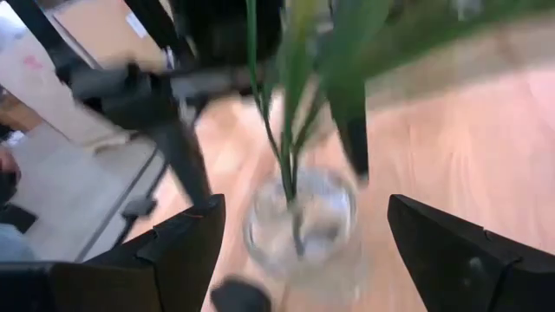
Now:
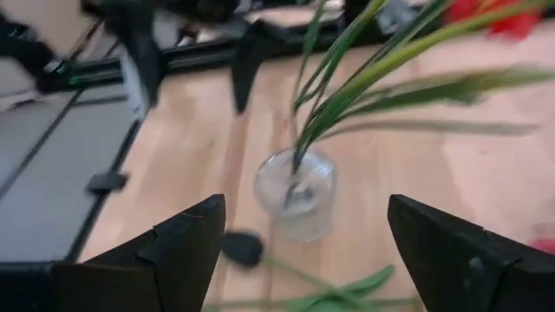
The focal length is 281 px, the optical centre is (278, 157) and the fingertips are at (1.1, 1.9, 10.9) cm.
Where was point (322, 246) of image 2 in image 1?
[350, 310]
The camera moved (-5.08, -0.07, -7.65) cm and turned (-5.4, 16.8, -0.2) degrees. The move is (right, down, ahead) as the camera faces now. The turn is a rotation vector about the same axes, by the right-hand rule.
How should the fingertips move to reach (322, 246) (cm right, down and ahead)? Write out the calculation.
Match in image 1: (350, 310)
Lens distortion: small
Without the rotation = (350, 310) rotated by (5.4, -16.8, 0.2) degrees = (264, 273)
Shift in x = 264 - 322 = -58 px
Pixels from centre = 264 - 278 = -14 px
Depth = (focal length · move right - pixels from centre · move ahead) / shift = (281 · (-5.08) - (-14) · (-7.65)) / (-58) = (-1427.48 - 107.1) / (-58) = -1534.58 / (-58) = 26.5 cm
Right of the camera = (x - centre x) · depth / focal length = (322 - 278) · 26.5 / 281 = 4.1 cm
Down from the camera = (y - centre y) · depth / focal length = (246 - 157) · 26.5 / 281 = 8.4 cm
From the fingertips = (right, down, depth) - fingertips = (4.1, 8.4, 26.5) - (1.1, 1.9, 10.9) = (3.0, 6.5, 15.6) cm
Between the fingers? no
